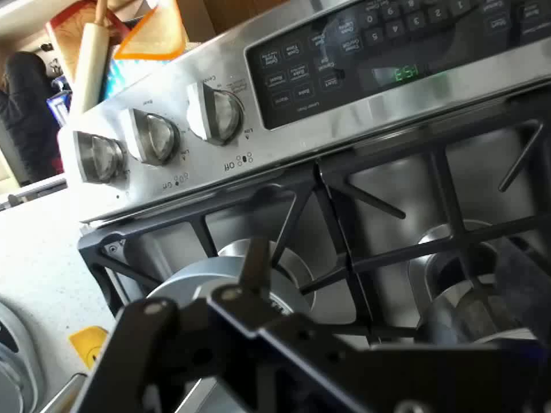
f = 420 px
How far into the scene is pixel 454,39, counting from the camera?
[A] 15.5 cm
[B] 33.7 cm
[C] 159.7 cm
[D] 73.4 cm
B
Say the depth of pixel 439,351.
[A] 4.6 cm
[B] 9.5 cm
B
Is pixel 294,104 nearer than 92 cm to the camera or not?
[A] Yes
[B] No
A
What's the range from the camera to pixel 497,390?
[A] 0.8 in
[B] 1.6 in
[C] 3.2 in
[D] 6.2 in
C
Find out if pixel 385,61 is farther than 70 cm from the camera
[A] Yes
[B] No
B
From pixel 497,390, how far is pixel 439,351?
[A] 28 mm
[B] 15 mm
B
